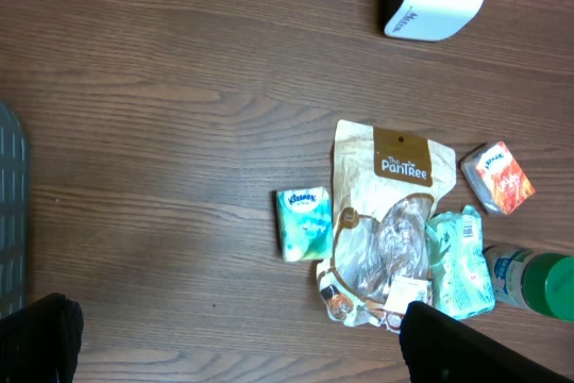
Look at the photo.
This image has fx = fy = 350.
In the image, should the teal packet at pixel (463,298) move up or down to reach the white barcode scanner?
up
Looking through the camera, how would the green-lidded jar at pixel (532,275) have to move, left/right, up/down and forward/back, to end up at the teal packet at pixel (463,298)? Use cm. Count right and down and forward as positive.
(-4.9, +3.4, +3.3)
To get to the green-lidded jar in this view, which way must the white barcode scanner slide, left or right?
right
